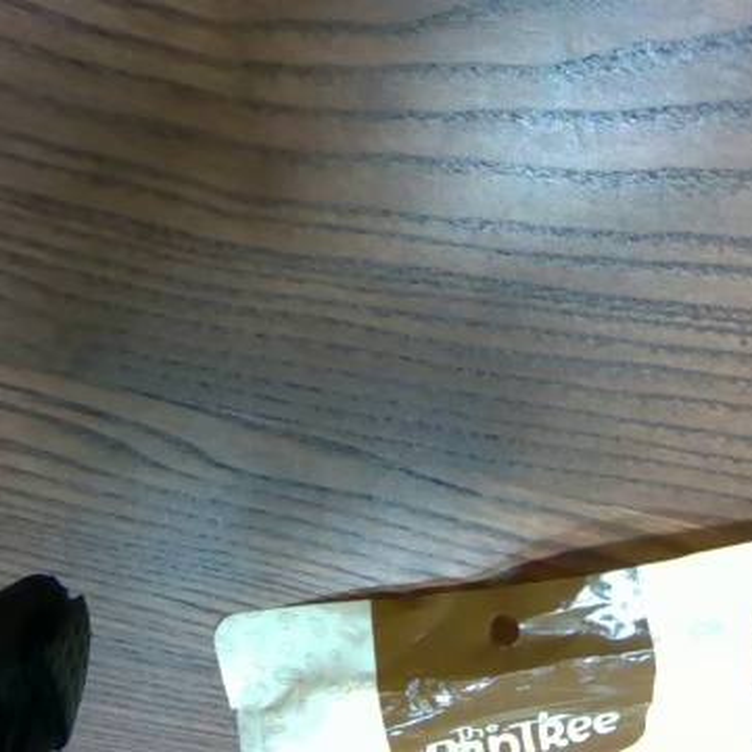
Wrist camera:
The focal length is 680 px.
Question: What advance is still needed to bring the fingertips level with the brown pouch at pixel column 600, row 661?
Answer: roughly 0.051 m

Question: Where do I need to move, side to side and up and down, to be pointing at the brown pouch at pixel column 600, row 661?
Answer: 0.051 m right; 0.067 m down

